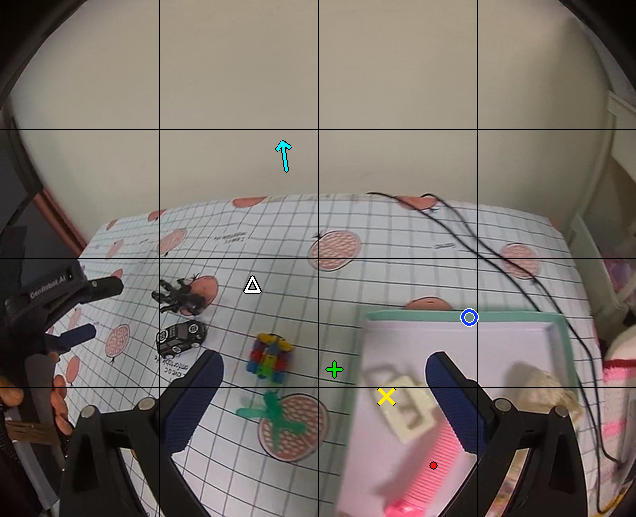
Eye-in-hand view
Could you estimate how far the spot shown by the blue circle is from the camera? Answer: It's roughly 20.3 cm from the lens.
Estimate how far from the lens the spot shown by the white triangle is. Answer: I'd estimate 30.7 cm.
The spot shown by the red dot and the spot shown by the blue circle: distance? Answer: The distance is about 13.9 cm.
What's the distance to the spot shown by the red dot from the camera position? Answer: Its depth is about 13.3 cm.
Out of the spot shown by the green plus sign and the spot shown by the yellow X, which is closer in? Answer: The spot shown by the yellow X is the nearer one.
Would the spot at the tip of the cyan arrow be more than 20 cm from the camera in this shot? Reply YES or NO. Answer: YES.
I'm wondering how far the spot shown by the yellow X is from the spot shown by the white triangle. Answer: 21.3 cm or so.
